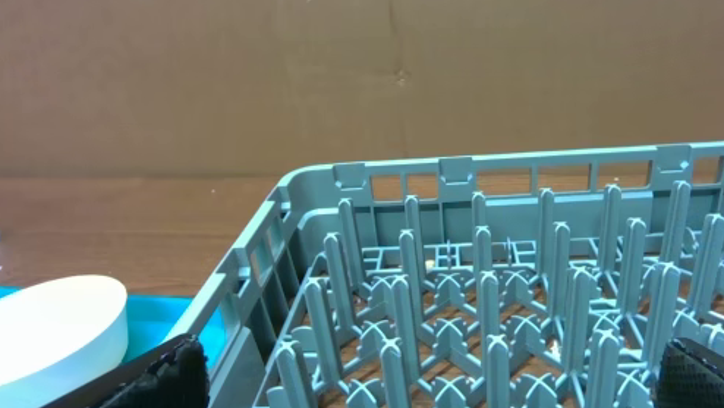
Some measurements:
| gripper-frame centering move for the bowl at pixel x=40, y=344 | left 27.0cm / down 16.1cm |
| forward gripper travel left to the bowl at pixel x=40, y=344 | 17.6cm |
